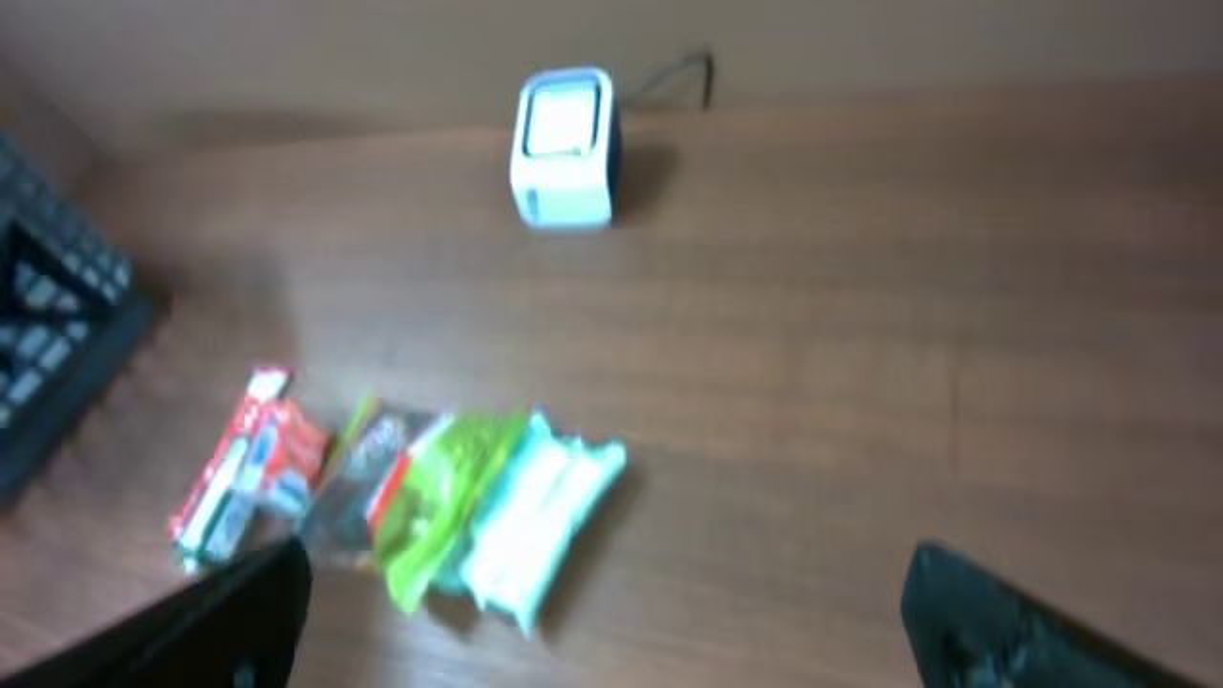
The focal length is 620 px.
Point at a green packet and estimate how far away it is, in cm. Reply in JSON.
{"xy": [451, 474], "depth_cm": 41.4}
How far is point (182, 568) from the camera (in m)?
0.464
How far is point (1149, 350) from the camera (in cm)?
39.6
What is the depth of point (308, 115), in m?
0.777
